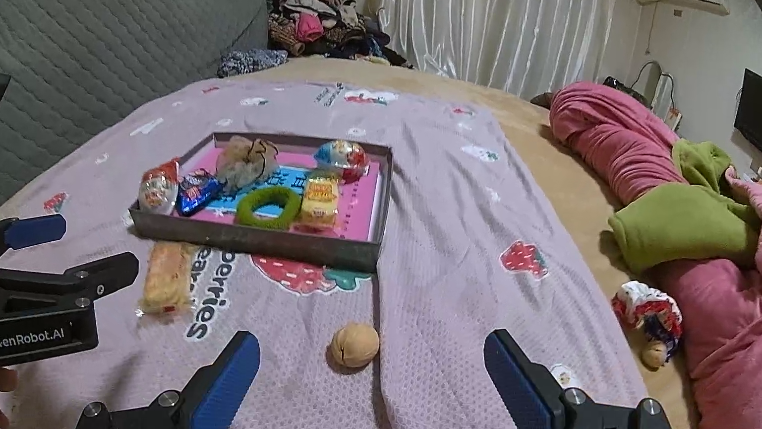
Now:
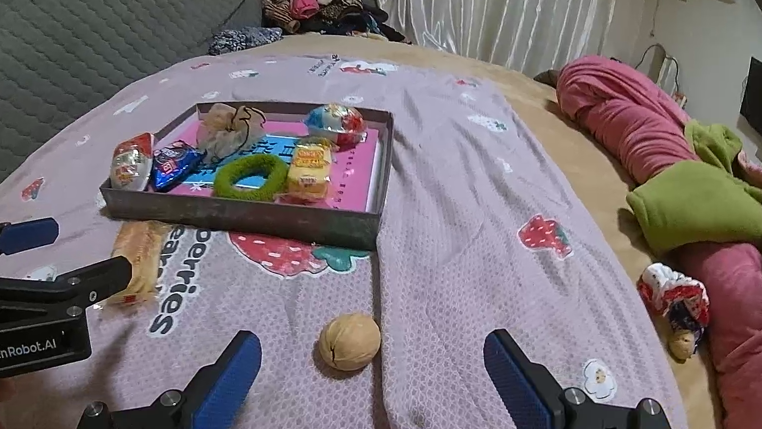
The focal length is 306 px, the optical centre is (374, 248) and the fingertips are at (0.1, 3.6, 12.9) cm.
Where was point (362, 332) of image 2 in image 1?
[364, 337]
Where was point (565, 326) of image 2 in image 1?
[535, 336]
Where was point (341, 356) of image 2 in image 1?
[349, 354]
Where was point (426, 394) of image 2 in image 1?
[415, 387]
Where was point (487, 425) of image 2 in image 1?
[464, 412]
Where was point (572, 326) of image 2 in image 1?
[542, 337]
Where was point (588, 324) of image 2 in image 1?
[558, 335]
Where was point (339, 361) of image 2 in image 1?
[347, 359]
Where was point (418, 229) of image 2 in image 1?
[412, 255]
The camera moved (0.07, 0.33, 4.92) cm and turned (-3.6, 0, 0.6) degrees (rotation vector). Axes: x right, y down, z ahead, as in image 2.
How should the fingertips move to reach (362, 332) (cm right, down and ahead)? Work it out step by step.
Same point in image 1: (364, 337)
Lens distortion: small
Without the rotation = (364, 337) rotated by (3.6, 0, -0.6) degrees = (365, 317)
Parallax in y = 317 - 332 = -15 px
Pixels from centre = 317 - 248 = 69 px
Depth = (focal length * move down - pixels from centre * move ahead) / parallax = (306 * 0.33 - 69 * 4.92) / (-15) = (100.98 - 339.48) / (-15) = -238.5 / (-15) = 15.9 cm
Right of the camera = (x - centre x) * depth / focal length = (362 - 374) * 15.9 / 306 = -0.6 cm
Down from the camera = (y - centre y) * depth / focal length = (332 - 248) * 15.9 / 306 = 4.4 cm
From the fingertips = (right, down, depth) - fingertips = (-0.6, 4.4, 15.9) - (0.1, 3.6, 12.9) = (-0.7, 0.8, 3.0) cm
Between the fingers? no
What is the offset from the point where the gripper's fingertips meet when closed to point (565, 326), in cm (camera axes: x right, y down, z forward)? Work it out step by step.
Same point in image 1: (535, 336)
Lens distortion: too large to triangulate
Depth ~ 19.1 cm
Right of the camera ~ 14.4 cm
Down from the camera ~ 5.8 cm
From the fingertips = (right, down, depth) - fingertips = (14.4, 5.8, 19.1) - (0.1, 3.6, 12.9) = (14.3, 2.2, 6.2) cm
Between the fingers? no
